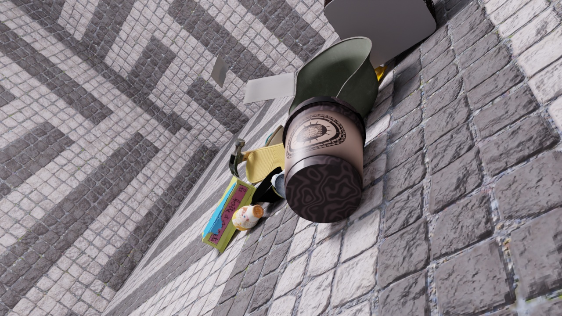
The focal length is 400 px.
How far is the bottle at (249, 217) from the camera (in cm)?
111.5
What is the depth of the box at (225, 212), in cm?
125.6
